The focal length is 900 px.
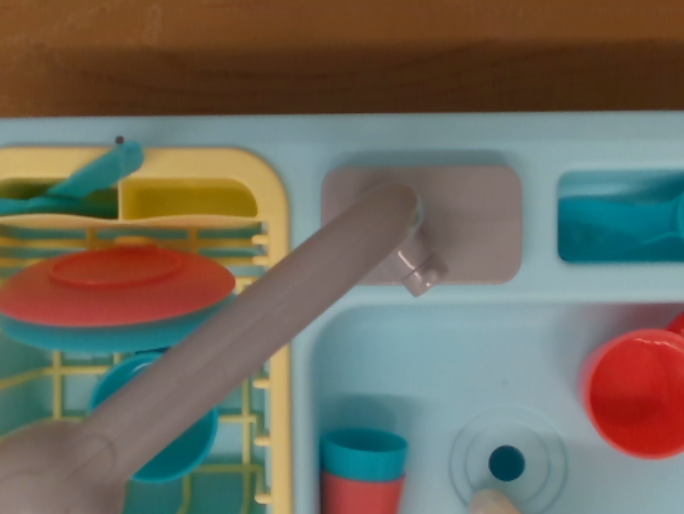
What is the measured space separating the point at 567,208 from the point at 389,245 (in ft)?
0.669

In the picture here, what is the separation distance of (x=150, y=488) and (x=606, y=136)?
0.272 m

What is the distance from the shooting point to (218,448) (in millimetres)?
446

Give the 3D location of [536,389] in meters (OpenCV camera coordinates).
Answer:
(0.098, 0.067, 0.452)

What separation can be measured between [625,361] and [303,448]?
0.560 ft

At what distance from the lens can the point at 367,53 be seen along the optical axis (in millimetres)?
496

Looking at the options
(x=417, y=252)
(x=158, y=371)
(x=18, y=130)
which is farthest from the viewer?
(x=18, y=130)

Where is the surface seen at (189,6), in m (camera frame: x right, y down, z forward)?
(-0.083, -0.136, 0.497)

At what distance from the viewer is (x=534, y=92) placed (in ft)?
1.625

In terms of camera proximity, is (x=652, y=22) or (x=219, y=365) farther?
(x=652, y=22)

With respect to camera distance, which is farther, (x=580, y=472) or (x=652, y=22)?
(x=652, y=22)

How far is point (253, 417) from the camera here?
44.1 cm

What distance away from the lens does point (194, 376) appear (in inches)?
8.12

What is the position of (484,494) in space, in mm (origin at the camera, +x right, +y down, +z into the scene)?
(70, 117, 439)

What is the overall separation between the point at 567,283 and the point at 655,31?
183mm

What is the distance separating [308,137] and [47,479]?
23.4cm

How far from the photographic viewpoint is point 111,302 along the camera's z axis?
0.343m

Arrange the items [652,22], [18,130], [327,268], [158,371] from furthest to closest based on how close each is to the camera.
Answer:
[652,22], [18,130], [327,268], [158,371]

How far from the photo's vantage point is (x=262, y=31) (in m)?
0.496

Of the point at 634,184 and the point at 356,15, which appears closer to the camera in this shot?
the point at 634,184

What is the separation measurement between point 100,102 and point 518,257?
253 millimetres

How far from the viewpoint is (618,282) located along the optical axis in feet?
1.281

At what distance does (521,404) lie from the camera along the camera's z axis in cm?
45.2
